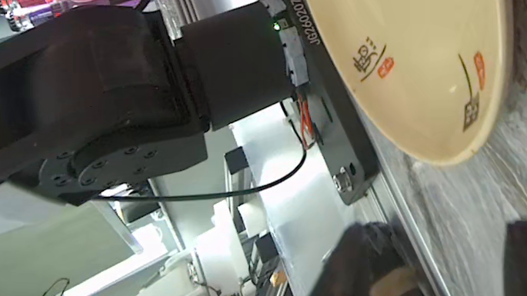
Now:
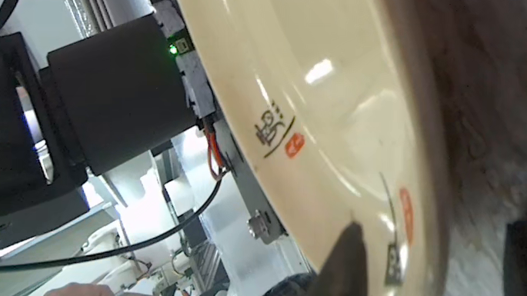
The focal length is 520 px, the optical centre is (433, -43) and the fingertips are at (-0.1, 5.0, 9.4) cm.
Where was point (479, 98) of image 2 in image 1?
out of view
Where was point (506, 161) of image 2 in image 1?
out of view
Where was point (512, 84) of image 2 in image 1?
out of view
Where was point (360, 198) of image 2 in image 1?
[440, 80]
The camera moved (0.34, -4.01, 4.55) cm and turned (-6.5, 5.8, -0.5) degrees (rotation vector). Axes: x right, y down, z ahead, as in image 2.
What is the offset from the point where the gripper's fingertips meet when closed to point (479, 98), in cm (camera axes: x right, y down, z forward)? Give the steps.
In image 1: out of view, so can't triangulate
Estimated depth ~ 9.3 cm
Right of the camera = (x - centre x) * depth / focal length = (479 - 433) * 9.3 / 520 = 0.8 cm
Down from the camera = (y - centre y) * depth / focal length = (98 - (-43)) * 9.3 / 520 = 2.5 cm
From the fingertips = (right, down, depth) - fingertips = (0.8, 2.5, 9.3) - (-0.1, 5.0, 9.4) = (0.9, -2.5, -0.1) cm
Is that point where the fingertips would close? no
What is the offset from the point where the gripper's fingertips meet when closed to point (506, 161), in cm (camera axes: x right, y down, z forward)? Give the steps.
In image 1: out of view, so can't triangulate
Estimated depth ~ 9.2 cm
Right of the camera ~ 1.3 cm
Down from the camera ~ 3.4 cm
From the fingertips = (right, down, depth) - fingertips = (1.3, 3.4, 9.2) - (-0.1, 5.0, 9.4) = (1.4, -1.6, -0.2) cm
Is that point where the fingertips would close? maybe
